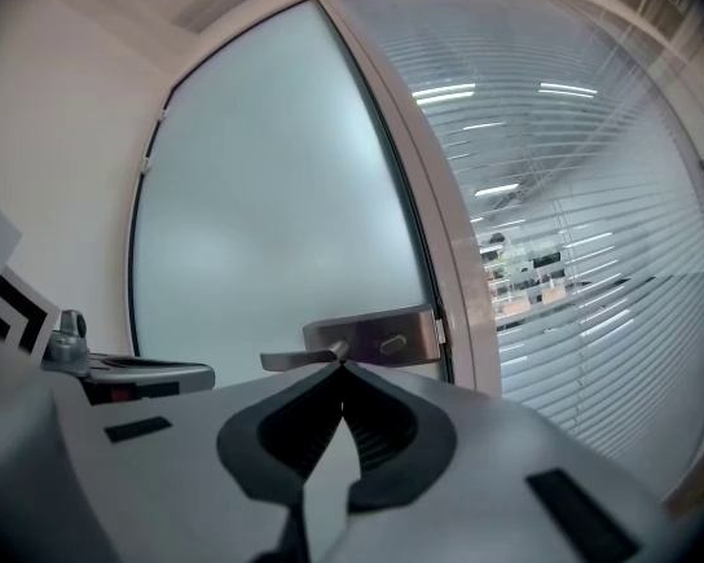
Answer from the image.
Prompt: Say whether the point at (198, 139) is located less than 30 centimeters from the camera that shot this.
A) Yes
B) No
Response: B

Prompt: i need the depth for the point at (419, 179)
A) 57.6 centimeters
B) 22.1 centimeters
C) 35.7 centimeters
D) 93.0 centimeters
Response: B

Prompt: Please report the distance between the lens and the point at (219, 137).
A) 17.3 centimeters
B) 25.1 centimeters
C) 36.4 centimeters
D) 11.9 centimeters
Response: C

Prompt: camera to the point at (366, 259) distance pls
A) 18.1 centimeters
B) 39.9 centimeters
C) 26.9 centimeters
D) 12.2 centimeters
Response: C

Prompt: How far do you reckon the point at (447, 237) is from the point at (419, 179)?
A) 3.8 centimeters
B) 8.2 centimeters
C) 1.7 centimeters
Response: B

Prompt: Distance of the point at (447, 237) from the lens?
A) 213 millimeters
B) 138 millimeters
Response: A

